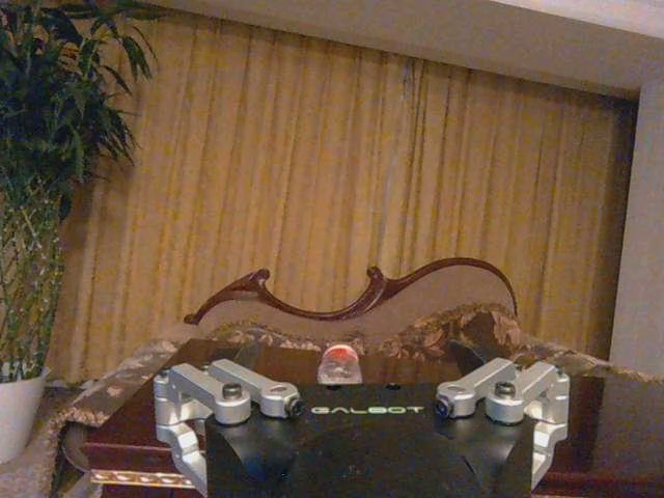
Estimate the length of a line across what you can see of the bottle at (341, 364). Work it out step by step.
Real span ≈ 5.8 cm
Edges: (321, 364), (358, 364)
Apparent span = 358 - 321 = 37 px
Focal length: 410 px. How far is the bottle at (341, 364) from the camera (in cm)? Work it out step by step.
Depth = focal length × real span / apparent span = 410 × 5.8 / 37 = 64.3 cm
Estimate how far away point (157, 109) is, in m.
2.422
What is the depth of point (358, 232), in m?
2.587
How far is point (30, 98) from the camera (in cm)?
161.1
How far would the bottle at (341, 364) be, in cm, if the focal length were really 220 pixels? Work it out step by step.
Depth = focal length × real span / apparent span = 220 × 5.8 / 37 = 34.5 cm
